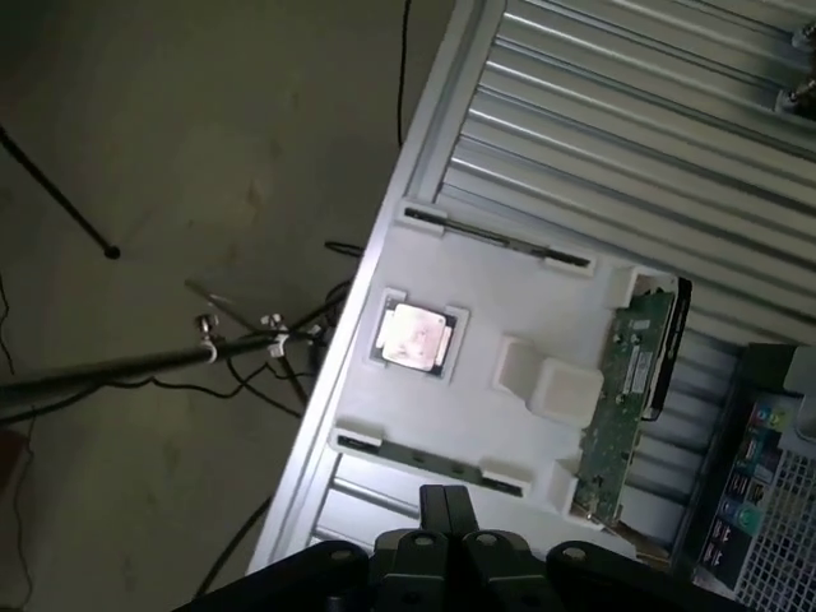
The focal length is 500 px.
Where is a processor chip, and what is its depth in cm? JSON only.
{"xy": [415, 334], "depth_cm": 36.0}
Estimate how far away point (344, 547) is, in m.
0.10
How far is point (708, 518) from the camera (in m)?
0.36
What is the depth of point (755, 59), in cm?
38.0
